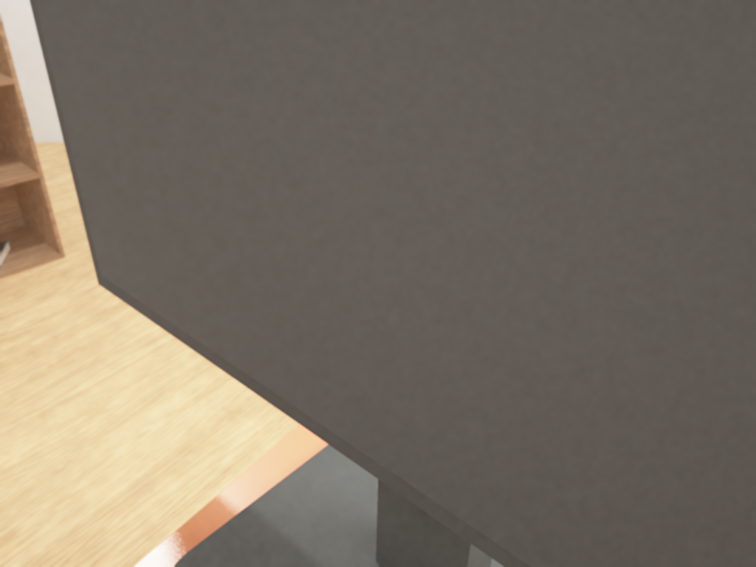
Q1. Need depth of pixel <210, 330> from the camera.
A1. Approximately 35.2 centimeters.

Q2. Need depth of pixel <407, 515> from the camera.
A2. Approximately 30.9 centimeters.

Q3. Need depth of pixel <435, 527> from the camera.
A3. Approximately 29.7 centimeters.

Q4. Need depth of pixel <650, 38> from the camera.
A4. Approximately 14.7 centimeters.

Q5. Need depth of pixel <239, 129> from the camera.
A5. Approximately 26.4 centimeters.

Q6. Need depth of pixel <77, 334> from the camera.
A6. Approximately 167.1 centimeters.

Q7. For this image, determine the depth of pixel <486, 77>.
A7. I'd estimate 17.9 centimeters.

